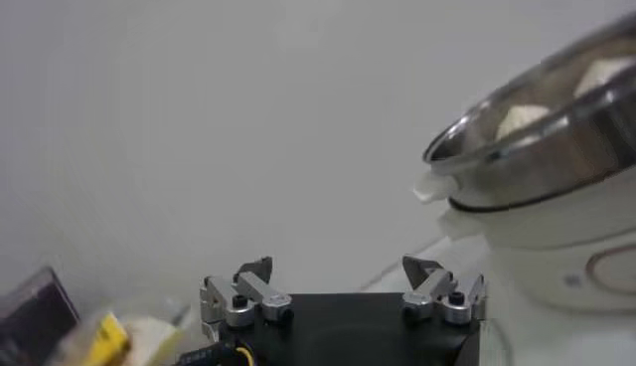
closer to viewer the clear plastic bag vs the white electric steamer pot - The white electric steamer pot
